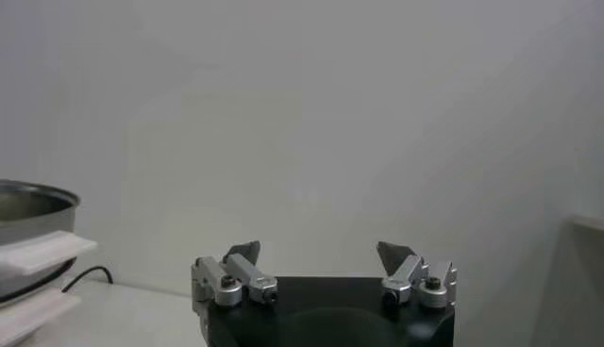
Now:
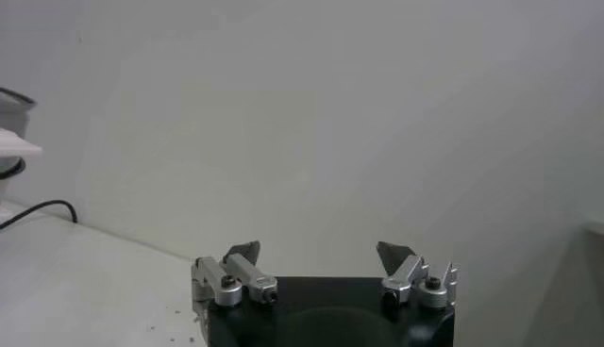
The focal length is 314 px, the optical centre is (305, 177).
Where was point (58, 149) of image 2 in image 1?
[87, 219]
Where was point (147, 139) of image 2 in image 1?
[165, 198]
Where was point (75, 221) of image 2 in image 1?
[110, 282]
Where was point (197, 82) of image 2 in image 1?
[202, 142]
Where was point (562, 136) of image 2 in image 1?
[533, 143]
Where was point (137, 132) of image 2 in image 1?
[155, 194]
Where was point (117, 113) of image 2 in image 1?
[135, 180]
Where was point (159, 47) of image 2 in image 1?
[165, 116]
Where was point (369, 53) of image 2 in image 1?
[351, 96]
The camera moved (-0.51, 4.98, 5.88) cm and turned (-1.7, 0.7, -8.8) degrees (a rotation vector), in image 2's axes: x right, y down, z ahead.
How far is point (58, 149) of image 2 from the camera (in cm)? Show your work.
Same point in image 1: (87, 219)
Lens distortion: small
Without the rotation = (87, 219) rotated by (1.7, -0.7, 8.8) degrees = (79, 176)
Shift in y = 176 - 149 = 27 px
Pixels from centre = 176 - 177 = -1 px
Depth = (focal length * move down - pixels from centre * move ahead) / shift = (314 * 4.98 - (-1) * 5.88) / 27 = (1563.72 - (-5.88)) / 27 = 1569.6 / 27 = 58.1 cm
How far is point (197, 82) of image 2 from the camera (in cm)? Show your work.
Same point in image 1: (202, 142)
Lens distortion: small
Without the rotation = (202, 142) rotated by (1.7, -0.7, 8.8) degrees = (205, 117)
Shift in y = 117 - 82 = 35 px
Pixels from centre = 117 - 177 = -60 px
Depth = (focal length * move down - pixels from centre * move ahead) / shift = (314 * 4.98 - (-60) * 5.88) / 35 = (1563.72 - (-352.8)) / 35 = 1916.52 / 35 = 54.8 cm
